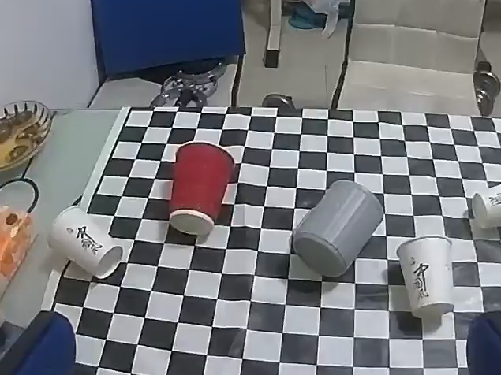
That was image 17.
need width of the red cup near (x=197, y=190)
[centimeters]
7
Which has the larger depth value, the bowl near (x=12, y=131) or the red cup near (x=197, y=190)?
bowl
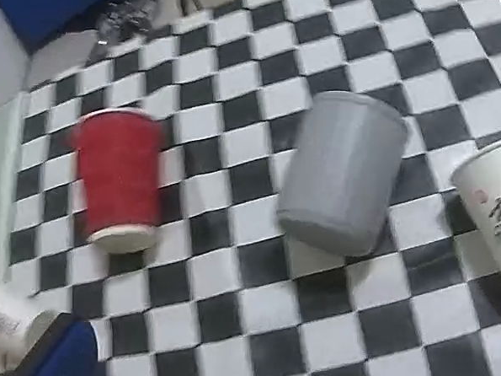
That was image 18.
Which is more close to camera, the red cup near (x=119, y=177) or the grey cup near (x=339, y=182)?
grey cup
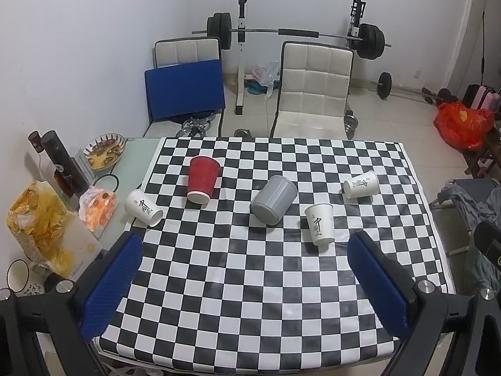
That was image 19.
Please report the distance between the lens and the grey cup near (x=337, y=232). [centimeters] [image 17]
58
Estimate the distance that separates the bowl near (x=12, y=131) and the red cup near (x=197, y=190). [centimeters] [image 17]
43
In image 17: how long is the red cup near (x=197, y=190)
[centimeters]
13
